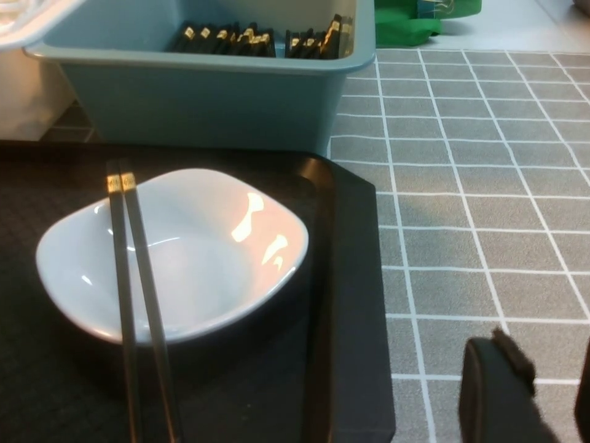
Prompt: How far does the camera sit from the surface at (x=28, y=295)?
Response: 11.9 inches.

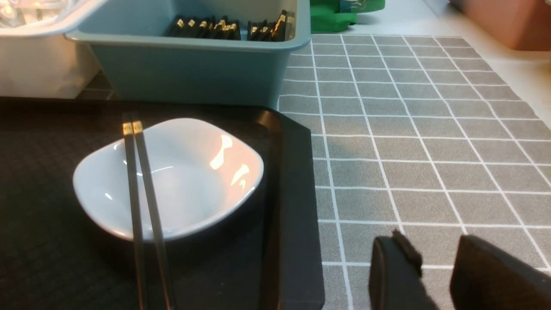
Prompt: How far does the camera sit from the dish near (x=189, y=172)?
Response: 12.3 inches.

